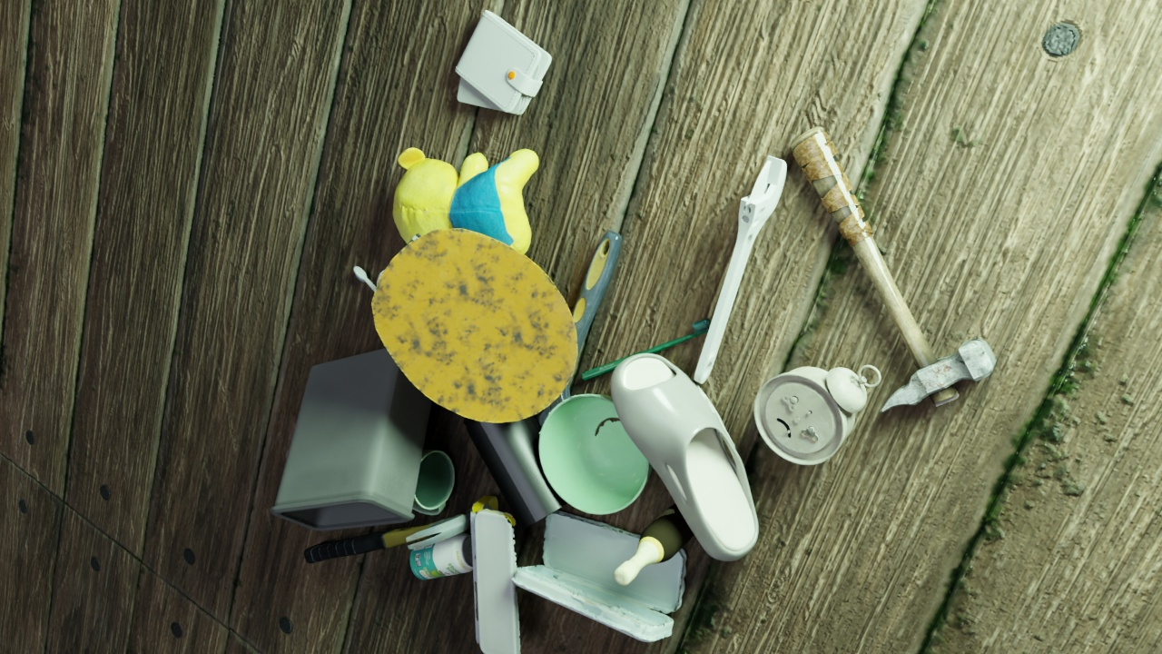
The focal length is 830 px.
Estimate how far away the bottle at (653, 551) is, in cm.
96.4
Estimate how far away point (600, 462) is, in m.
1.00
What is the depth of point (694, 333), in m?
1.02
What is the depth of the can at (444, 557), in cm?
120.0
